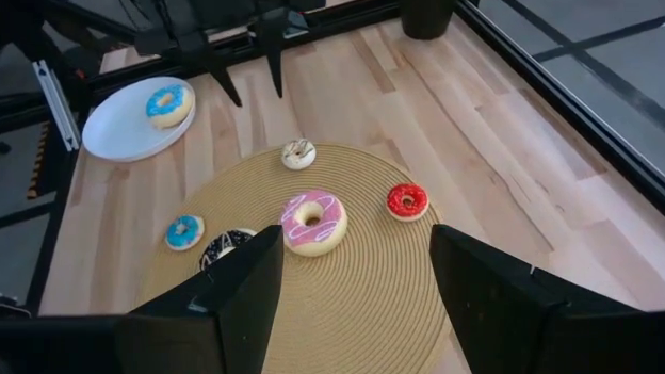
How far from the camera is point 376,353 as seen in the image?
13.19 inches

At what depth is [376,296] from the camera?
0.367 meters

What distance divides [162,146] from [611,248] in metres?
0.604

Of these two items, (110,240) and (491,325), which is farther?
(110,240)

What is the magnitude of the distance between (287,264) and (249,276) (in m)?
0.341

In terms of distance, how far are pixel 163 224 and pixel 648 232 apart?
57.1 centimetres

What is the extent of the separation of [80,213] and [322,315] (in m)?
0.393

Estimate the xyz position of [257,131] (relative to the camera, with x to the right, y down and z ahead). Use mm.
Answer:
(-118, -87, 546)

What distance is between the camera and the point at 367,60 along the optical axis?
2.004ft

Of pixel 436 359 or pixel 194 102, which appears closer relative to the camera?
pixel 436 359

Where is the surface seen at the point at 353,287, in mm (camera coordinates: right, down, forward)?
(22, 108, 377)

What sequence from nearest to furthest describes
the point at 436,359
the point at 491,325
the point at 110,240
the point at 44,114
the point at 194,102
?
the point at 491,325 → the point at 436,359 → the point at 110,240 → the point at 194,102 → the point at 44,114

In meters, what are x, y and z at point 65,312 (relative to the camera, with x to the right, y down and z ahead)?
(-0.319, 0.150, 0.412)

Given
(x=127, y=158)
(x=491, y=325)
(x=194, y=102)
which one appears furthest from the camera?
(x=194, y=102)

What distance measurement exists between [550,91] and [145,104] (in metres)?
0.654

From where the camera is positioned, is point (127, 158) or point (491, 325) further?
point (127, 158)

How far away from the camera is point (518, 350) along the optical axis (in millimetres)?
68

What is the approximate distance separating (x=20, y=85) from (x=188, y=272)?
285.9 cm

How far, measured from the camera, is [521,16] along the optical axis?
6.706 feet

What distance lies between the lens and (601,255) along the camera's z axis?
1.178ft

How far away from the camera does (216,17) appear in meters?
0.322

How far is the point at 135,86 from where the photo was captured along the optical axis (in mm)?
630

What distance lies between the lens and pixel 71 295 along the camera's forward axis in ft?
1.391
